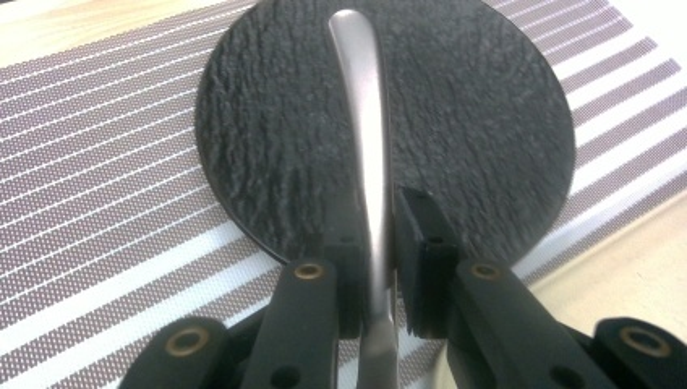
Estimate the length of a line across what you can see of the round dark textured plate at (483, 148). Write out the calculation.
True span ≈ 20.5 cm
Edge pixels: (196, 131), (571, 131)
Span in pixels = 571 - 196 = 375 px
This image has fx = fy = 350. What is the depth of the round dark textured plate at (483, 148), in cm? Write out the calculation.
Distance from the camera = focal length · true span / span in pixels = 350 · 20.5 / 375 = 19.1 cm
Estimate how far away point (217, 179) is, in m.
0.17
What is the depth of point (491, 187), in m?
0.19
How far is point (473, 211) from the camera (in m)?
0.18
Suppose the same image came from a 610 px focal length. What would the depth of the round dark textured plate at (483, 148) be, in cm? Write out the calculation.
Distance from the camera = focal length · true span / span in pixels = 610 · 20.5 / 375 = 33.3 cm
